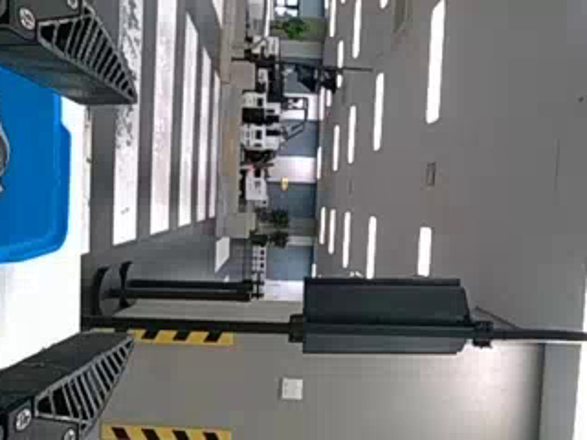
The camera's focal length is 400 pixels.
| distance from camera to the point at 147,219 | 2.89 m |
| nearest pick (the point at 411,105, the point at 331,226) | the point at 411,105 |
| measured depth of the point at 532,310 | 2.48 m |
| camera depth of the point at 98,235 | 2.09 m |
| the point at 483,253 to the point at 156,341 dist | 2.43 m |
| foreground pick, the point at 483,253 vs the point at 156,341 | the point at 156,341 |
